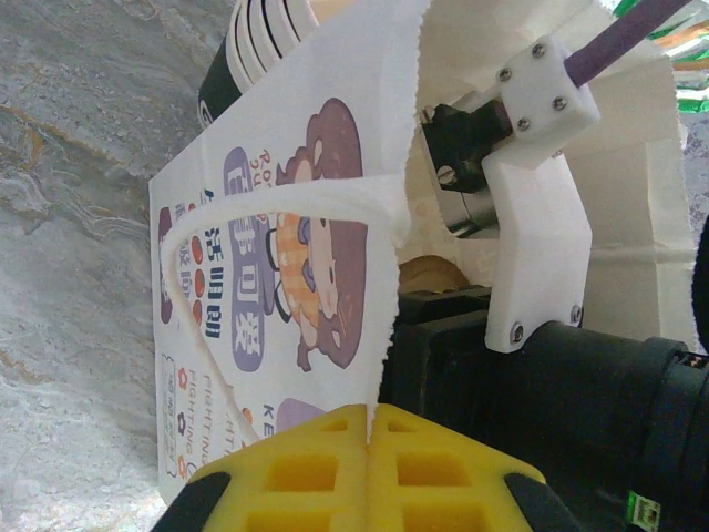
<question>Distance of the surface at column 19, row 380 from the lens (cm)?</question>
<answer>About 25.2cm.</answer>
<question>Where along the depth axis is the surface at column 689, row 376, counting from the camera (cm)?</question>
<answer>About 9.3cm.</answer>
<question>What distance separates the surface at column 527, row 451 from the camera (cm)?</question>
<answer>About 10.5cm.</answer>
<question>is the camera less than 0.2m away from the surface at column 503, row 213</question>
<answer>Yes.</answer>
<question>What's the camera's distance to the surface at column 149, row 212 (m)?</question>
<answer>About 0.298m.</answer>
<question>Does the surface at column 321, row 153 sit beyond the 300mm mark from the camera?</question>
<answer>No.</answer>
